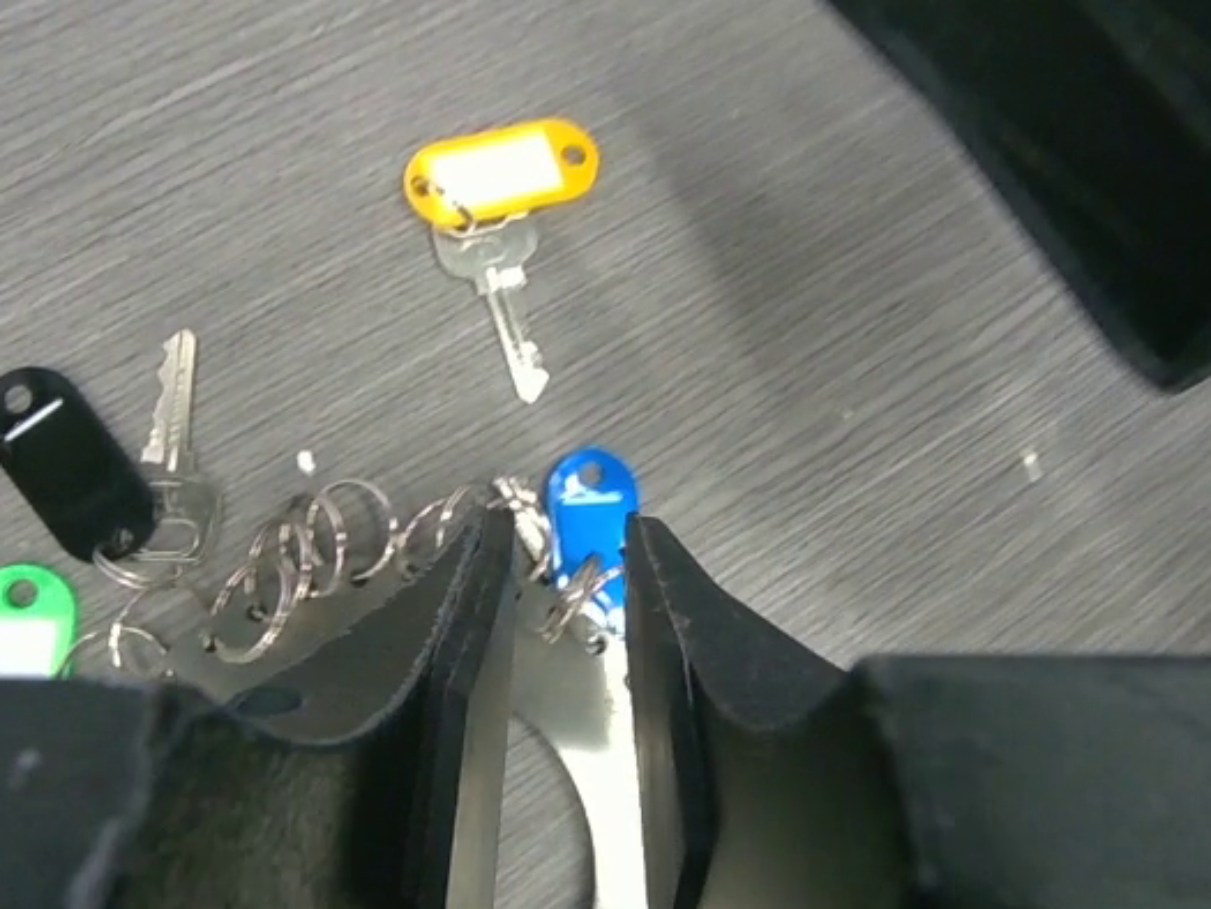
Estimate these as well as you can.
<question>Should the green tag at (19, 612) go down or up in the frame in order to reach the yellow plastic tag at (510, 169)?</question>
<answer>up</answer>
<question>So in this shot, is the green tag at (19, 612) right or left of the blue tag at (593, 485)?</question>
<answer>left</answer>
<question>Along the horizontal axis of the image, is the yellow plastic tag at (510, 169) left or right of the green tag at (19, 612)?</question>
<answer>right</answer>
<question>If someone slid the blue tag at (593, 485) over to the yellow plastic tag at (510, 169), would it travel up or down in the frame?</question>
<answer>up</answer>
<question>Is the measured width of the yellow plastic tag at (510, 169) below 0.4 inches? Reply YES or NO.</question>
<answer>NO</answer>
